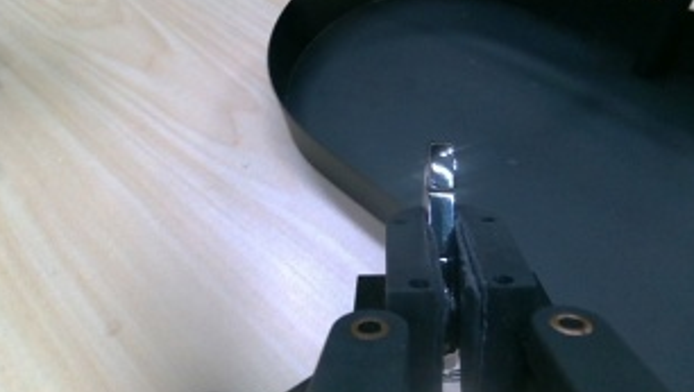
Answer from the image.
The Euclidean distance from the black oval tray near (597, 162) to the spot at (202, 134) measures 7.1 in.
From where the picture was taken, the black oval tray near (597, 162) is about 7.8 in away.
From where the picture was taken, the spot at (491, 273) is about 3.0 in away.
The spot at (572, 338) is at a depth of 2.5 in.
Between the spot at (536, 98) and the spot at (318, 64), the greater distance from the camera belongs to the spot at (318, 64).
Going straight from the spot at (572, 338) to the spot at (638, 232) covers 5.5 in.
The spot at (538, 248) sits 7.1 in from the camera.
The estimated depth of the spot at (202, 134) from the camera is 9.7 in.
